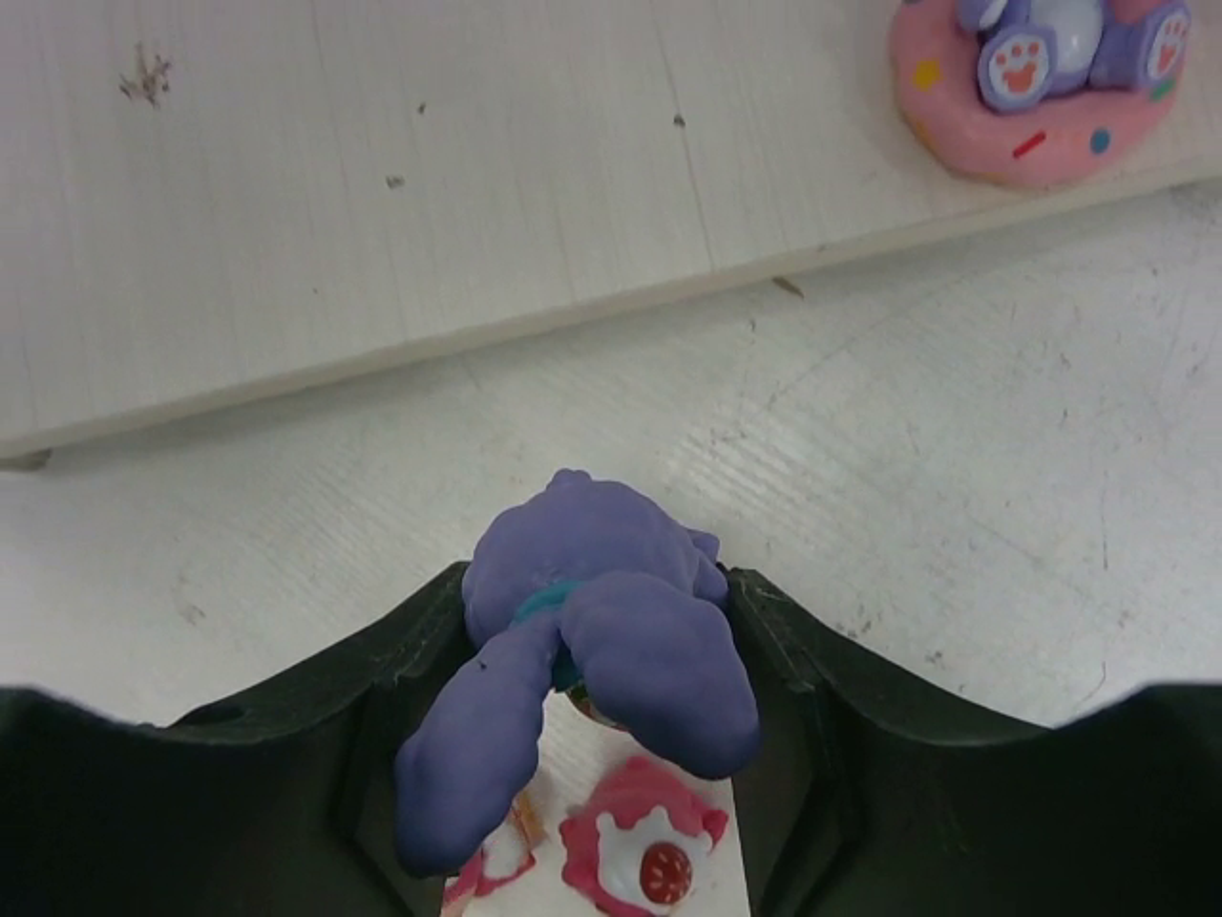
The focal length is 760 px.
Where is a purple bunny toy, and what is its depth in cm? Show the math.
Location: (1045, 48)
Endpoints: (980, 56), (1182, 56)
Apparent size = 1182 - 980 = 202 px
Real size ≈ 4.1 cm
Depth = focal length * real size / apparent size = 760 * 4.1 / 202 = 15.4 cm
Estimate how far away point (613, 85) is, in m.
0.19
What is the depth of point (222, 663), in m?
0.26
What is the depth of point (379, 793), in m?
0.08
